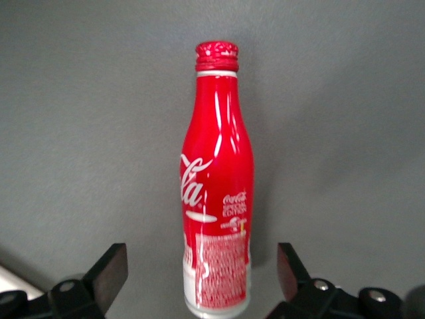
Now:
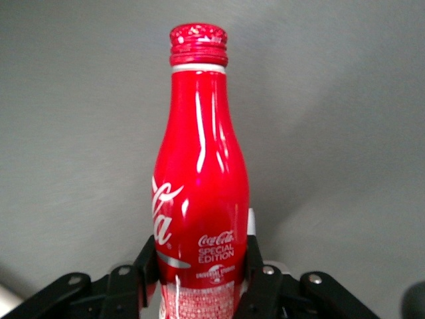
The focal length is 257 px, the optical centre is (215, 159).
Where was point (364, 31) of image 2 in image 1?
[318, 22]
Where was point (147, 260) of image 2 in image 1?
on the gripper
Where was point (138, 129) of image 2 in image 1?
[111, 118]
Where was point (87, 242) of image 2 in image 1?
[68, 225]
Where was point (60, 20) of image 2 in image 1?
[33, 15]
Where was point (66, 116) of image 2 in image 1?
[43, 107]
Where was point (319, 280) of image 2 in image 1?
on the gripper
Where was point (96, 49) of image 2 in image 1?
[68, 43]
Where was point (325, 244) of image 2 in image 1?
[288, 221]
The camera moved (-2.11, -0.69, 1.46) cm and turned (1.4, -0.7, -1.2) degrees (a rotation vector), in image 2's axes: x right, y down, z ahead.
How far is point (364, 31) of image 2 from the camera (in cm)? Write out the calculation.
Same point in image 1: (318, 22)
Lens distortion: small
Without the rotation = (318, 22) rotated by (-1.4, 0.7, 1.2) degrees = (323, 31)
Disparity in x = 323 − 364 = -41 px
Pixels from centre = 323 − 215 = 108 px
Depth = (focal length × move right − pixels from centre × move ahead) / disparity = (257 × (-2.11) − 108 × 1.46) / (-41) = (-542.27 − 157.68) / (-41) = -699.95 / (-41) = 17.1 cm
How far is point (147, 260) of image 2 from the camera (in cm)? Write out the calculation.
Same point in image 1: it moves with the camera, so can't triangulate
Estimated depth ≈ 12.0 cm
